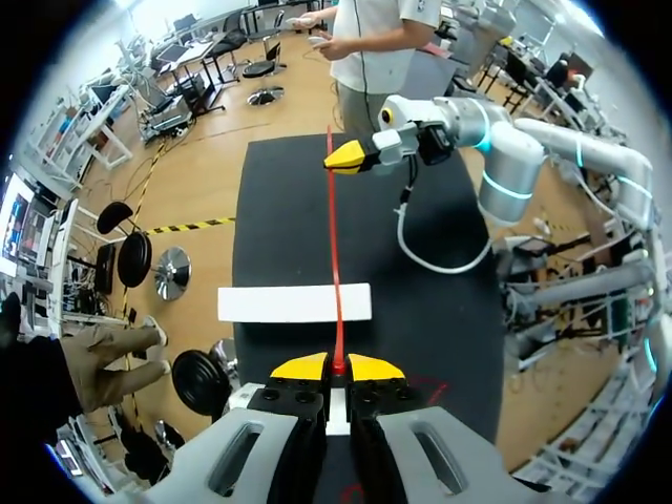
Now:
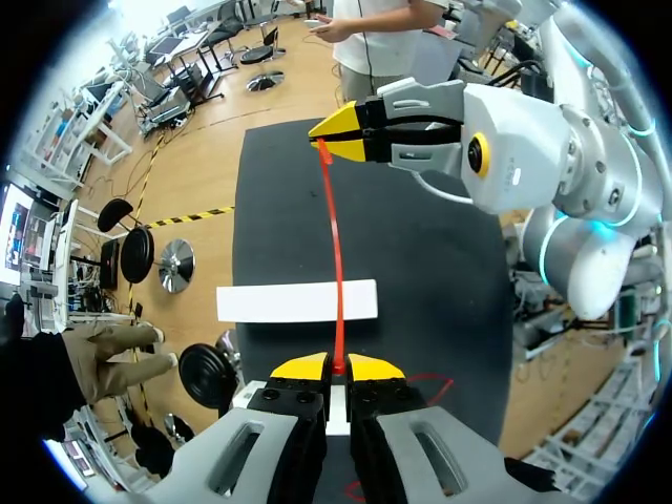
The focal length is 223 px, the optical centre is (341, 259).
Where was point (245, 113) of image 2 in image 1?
[245, 127]
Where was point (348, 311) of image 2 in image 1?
[345, 312]
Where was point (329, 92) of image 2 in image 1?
[327, 110]
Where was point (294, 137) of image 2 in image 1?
[293, 150]
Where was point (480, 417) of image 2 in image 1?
[475, 421]
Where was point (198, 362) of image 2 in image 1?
[192, 368]
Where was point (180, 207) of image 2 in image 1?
[177, 216]
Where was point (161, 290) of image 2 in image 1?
[155, 296]
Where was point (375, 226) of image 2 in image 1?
[370, 235]
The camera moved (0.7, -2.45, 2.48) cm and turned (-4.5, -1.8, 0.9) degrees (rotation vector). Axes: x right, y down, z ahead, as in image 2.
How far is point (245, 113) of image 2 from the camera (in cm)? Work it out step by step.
Same point in image 1: (245, 127)
Lens distortion: too large to triangulate
Depth ~ 146.5 cm
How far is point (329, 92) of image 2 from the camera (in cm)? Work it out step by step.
Same point in image 1: (327, 110)
Lens distortion: too large to triangulate
Depth ~ 149.0 cm
